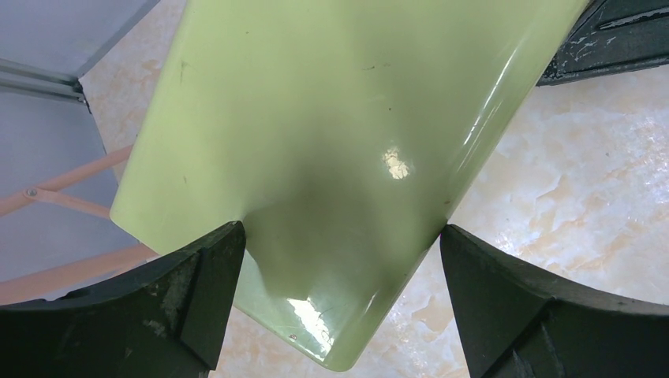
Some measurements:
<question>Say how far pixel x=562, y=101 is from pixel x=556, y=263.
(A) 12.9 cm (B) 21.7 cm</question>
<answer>A</answer>
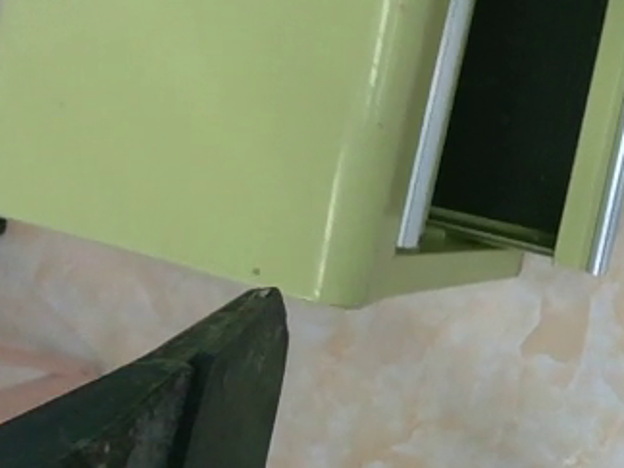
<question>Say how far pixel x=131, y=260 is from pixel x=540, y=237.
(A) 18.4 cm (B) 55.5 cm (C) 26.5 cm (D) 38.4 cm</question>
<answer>C</answer>
